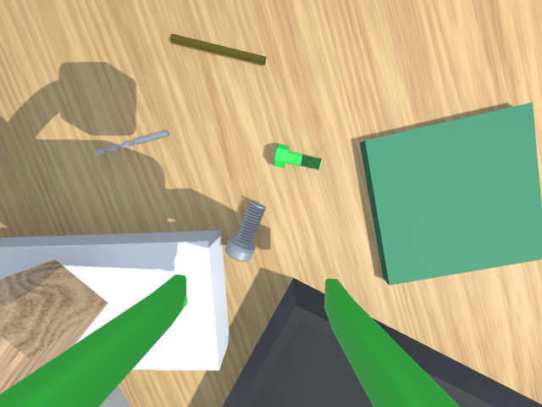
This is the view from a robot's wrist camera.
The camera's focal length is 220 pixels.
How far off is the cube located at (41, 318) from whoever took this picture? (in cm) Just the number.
10.7
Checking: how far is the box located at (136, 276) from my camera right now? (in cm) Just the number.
13.1
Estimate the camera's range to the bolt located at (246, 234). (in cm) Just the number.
13.8
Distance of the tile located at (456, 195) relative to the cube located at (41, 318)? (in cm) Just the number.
23.5
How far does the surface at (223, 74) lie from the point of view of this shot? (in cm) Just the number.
14.1
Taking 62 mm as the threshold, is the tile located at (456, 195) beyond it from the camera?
yes
